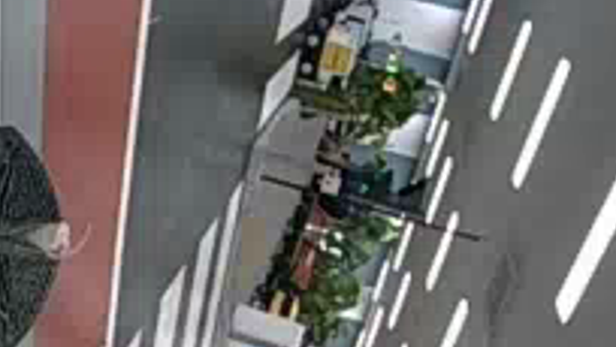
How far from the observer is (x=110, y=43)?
2.828 meters

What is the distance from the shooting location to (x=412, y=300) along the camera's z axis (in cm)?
1067.7

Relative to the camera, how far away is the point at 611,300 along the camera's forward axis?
3.763 m

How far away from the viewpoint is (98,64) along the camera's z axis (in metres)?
2.764

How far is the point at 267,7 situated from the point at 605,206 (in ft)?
10.692

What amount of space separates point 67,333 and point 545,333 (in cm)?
324.1

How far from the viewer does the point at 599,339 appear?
373.7cm

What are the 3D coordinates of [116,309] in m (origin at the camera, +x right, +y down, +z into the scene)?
(-1.147, 0.812, 3.796)

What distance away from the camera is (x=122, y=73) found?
3055 mm

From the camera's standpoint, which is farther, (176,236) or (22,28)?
(176,236)

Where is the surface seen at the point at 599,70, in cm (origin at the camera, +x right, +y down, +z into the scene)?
(223.7, -77.7, 523.5)

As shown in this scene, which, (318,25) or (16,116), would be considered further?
(318,25)

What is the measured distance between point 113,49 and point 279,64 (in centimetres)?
451.0

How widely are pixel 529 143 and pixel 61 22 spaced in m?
5.137

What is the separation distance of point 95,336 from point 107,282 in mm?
334

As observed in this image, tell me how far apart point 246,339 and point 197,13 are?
494.9 centimetres

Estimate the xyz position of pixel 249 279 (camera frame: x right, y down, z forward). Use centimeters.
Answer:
(-84.6, 151.0, 917.6)

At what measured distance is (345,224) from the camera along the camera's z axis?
14.671 m

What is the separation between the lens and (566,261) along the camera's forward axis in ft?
15.329

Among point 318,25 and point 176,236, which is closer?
point 176,236

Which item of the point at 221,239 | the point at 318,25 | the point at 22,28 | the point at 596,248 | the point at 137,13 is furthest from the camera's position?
the point at 318,25

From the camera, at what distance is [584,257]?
4281 millimetres

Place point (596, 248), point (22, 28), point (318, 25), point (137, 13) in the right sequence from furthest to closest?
point (318, 25) > point (596, 248) > point (137, 13) > point (22, 28)
